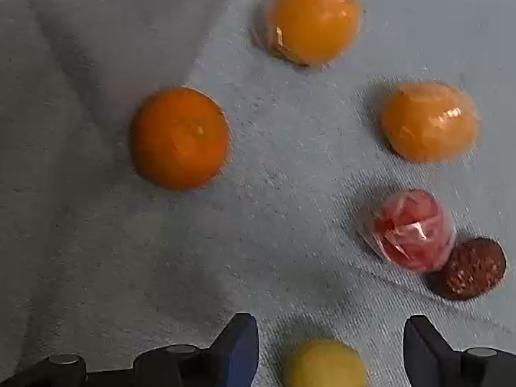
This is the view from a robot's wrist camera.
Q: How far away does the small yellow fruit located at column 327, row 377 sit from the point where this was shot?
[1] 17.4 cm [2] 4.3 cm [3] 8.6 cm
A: [1]
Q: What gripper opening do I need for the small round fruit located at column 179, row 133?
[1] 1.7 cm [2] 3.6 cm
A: [2]
